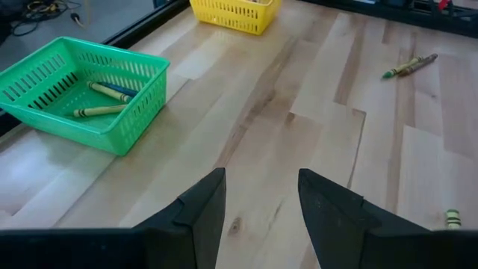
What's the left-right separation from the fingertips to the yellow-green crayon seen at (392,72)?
0.205 metres to the right

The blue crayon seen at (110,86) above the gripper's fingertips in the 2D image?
yes

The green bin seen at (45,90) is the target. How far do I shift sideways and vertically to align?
0.239 metres to the left, then 0.010 metres up

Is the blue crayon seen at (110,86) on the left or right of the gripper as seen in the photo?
left

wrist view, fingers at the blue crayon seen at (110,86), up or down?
up

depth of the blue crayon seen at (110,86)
0.306 metres

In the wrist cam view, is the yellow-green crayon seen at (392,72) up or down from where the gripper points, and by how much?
0.025 metres up

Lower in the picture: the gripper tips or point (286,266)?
point (286,266)

